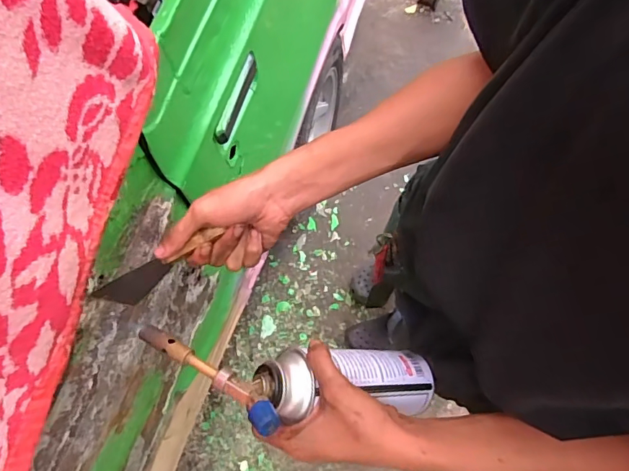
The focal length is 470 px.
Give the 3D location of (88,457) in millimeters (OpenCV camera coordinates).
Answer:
(-243, 239, 502)

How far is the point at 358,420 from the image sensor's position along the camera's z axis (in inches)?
14.18

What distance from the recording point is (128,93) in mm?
384

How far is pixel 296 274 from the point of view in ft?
4.606

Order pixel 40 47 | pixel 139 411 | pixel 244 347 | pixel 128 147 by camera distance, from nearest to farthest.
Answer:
pixel 40 47 < pixel 128 147 < pixel 139 411 < pixel 244 347

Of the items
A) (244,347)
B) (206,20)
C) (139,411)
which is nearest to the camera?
(206,20)

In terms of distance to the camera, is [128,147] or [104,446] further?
[104,446]

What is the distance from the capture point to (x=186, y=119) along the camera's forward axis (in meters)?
0.508

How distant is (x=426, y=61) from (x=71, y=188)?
4.913 feet

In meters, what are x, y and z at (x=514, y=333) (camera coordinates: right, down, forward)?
(0.143, 0.070, 0.333)

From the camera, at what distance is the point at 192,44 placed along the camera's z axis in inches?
19.04

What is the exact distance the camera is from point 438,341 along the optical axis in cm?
44.9

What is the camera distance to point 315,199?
1.450 feet

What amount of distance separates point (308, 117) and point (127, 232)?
631mm

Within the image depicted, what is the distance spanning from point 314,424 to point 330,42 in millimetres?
871

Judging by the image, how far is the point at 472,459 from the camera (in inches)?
14.30

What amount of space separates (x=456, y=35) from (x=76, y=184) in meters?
1.591

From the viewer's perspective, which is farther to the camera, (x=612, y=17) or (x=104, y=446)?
(x=104, y=446)

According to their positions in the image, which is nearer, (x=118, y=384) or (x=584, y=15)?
(x=584, y=15)

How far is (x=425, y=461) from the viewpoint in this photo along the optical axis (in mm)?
360

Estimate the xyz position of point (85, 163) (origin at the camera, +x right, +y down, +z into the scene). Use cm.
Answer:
(-17.7, -5.6, 36.1)

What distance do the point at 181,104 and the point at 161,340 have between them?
9.82 inches

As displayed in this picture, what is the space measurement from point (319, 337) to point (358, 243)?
0.995 ft
